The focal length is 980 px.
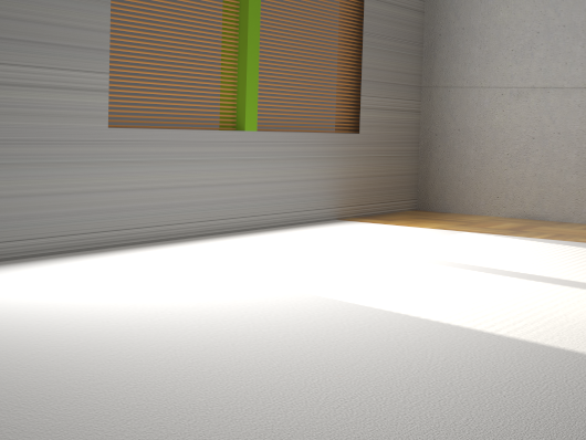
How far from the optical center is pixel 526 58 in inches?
315

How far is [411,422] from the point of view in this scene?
7.85ft

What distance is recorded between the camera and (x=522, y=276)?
4.84m

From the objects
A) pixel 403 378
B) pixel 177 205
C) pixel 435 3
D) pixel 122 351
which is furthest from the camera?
pixel 435 3

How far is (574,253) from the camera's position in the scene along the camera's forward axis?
5.84 m

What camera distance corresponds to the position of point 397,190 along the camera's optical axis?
8308 millimetres

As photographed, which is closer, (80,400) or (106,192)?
(80,400)

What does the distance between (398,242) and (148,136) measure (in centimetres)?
169

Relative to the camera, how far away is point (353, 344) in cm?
323

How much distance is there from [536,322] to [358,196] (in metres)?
4.12

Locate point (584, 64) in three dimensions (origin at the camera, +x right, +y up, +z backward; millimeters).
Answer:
(2336, 1245, -7748)

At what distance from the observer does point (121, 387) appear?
263cm

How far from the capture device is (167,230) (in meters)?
5.84

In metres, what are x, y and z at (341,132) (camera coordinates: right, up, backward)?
(0.38, 0.69, -7.59)

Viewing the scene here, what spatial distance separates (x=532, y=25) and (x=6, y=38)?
4717mm

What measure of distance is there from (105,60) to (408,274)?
2011 millimetres

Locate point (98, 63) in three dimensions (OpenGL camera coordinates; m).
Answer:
(-1.04, 0.84, -5.26)

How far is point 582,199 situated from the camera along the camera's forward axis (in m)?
7.83

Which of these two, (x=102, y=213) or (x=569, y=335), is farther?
(x=102, y=213)

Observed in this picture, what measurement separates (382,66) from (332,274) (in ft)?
11.7

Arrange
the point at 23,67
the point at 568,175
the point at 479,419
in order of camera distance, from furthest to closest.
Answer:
the point at 568,175 → the point at 23,67 → the point at 479,419

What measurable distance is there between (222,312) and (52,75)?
1.94m
